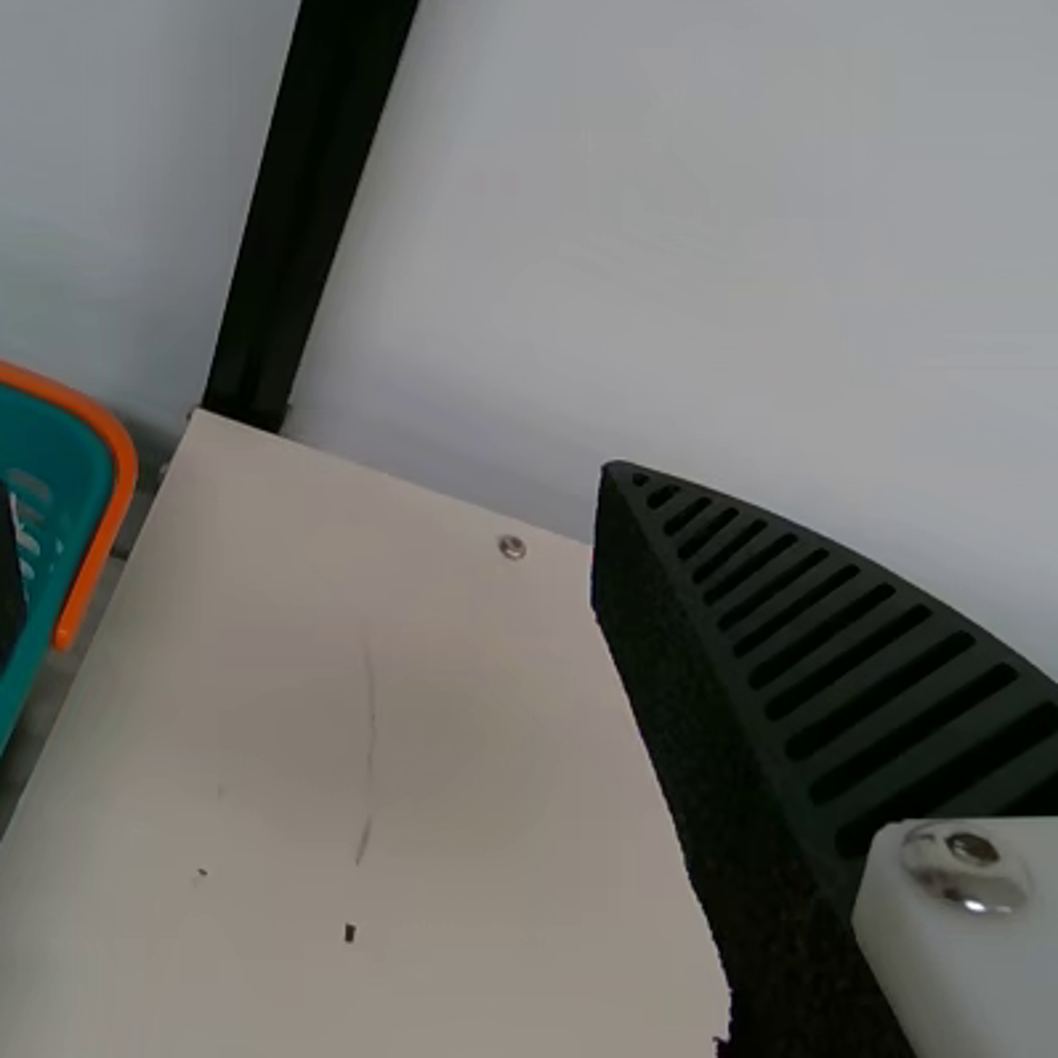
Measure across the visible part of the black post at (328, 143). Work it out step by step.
True size ≈ 4.3 cm
Endpoints: (271, 125), (367, 156)
Size in pixels = √((367 - 271)² + (156 - 125)²) = 101 px
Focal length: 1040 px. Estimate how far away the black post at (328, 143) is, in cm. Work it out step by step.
Depth = focal length · true size / size in pixels = 1040 · 4.3 / 101 = 44.3 cm
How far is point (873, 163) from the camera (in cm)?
44.9
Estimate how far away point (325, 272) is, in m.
0.499
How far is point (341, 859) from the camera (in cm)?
41.9
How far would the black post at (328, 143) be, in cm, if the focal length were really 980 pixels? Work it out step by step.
Depth = focal length · true size / size in pixels = 980 · 4.3 / 101 = 41.7 cm
